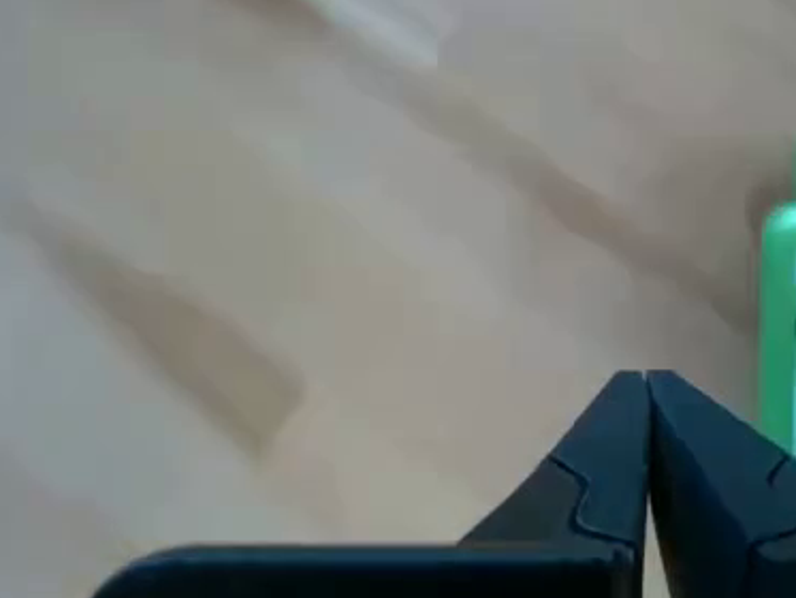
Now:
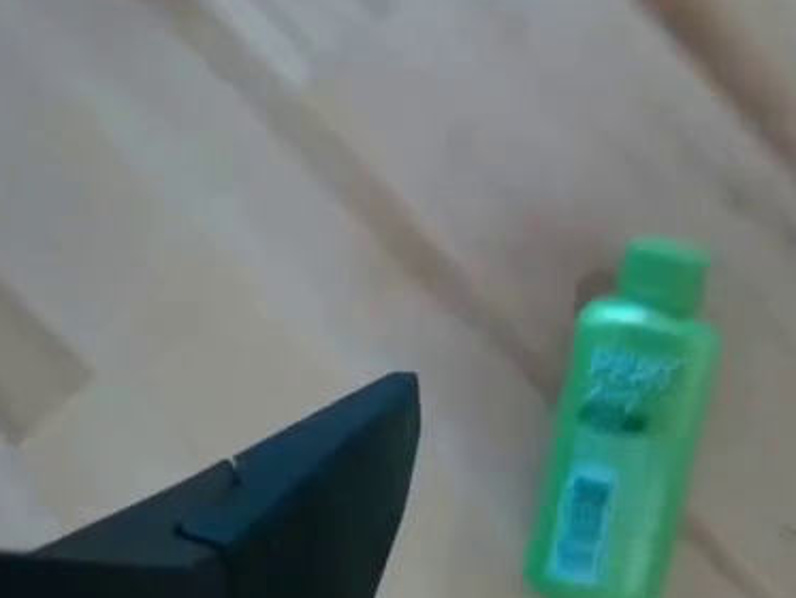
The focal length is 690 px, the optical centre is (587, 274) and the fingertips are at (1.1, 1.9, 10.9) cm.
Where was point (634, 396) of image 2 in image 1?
out of view
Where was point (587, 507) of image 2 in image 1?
out of view
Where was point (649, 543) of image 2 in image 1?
out of view
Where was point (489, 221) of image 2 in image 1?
[639, 156]
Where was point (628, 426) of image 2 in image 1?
out of view
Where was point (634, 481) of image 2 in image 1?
out of view
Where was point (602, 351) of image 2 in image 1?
out of view
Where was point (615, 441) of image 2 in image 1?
out of view
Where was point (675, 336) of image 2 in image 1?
out of view
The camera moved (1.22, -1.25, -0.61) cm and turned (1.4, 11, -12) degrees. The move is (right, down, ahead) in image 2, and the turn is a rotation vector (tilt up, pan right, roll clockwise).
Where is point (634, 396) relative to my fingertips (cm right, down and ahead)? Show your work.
Same point in image 1: out of view, so can't triangulate
Estimated depth ≈ 16.9 cm
Right of the camera = (x - centre x) × depth / focal length = (634 - 587) × 16.9 / 690 = 1.2 cm
Down from the camera = (y - centre y) × depth / focal length = (396 - 274) × 16.9 / 690 = 3.0 cm
From the fingertips = (right, down, depth) - fingertips = (1.2, 3.0, 16.9) - (1.1, 1.9, 10.9) = (0.1, 1.1, 6.0) cm
Between the fingers? no
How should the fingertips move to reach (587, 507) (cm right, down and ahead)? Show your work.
Same point in image 1: out of view, so can't triangulate
Estimated depth ≈ 17.0 cm
Right of the camera = (x - centre x) × depth / focal length = (587 - 587) × 17.0 / 690 = 0.0 cm
Down from the camera = (y - centre y) × depth / focal length = (507 - 274) × 17.0 / 690 = 5.7 cm
From the fingertips = (right, down, depth) - fingertips = (0.0, 5.7, 17.0) - (1.1, 1.9, 10.9) = (-1.1, 3.8, 6.1) cm
Between the fingers? no
